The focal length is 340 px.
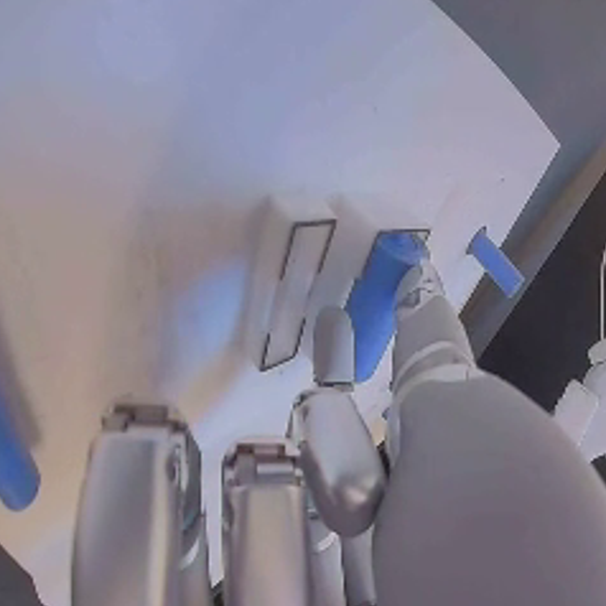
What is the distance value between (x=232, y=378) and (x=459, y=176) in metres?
0.141

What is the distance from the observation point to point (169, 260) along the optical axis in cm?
9.9

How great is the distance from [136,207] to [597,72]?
0.328 metres

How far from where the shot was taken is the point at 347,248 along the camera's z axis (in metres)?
0.129

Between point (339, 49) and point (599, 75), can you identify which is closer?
point (339, 49)

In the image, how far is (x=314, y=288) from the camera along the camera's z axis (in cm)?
13.1

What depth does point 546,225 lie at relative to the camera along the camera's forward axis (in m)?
0.395

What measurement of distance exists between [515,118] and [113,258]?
8.18 inches

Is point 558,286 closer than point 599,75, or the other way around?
point 599,75

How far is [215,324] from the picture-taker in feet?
0.410

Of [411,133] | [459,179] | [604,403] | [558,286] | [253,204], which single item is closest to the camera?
[253,204]

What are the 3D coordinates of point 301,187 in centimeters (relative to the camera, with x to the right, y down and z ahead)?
(-0.1, -3.1, 11.6)

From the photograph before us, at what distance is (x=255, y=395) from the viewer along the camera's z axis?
170 mm

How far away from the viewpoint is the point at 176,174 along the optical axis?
0.087 metres

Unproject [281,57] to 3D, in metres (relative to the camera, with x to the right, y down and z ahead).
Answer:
(-0.008, -0.051, 0.086)

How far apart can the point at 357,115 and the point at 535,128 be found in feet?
0.556

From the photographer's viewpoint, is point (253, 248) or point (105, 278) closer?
point (105, 278)

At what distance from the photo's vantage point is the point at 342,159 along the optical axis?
120 millimetres

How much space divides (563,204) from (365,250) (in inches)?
17.49

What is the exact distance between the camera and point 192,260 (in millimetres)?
104

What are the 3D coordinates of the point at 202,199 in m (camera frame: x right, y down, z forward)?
(-0.028, -0.023, 0.096)

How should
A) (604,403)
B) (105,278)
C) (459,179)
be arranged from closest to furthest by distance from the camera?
(105,278) → (459,179) → (604,403)

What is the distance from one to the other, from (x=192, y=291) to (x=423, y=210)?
118mm
